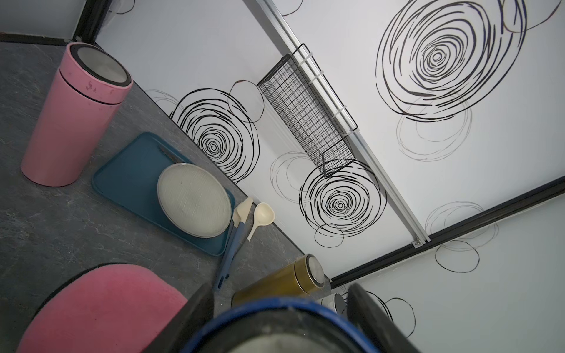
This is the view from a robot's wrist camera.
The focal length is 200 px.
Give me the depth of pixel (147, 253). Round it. around 15in
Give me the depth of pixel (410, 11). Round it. around 19in
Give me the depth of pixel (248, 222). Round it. around 26in
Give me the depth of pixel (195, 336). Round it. around 3in
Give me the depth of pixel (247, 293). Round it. around 17in
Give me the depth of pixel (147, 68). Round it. around 24in
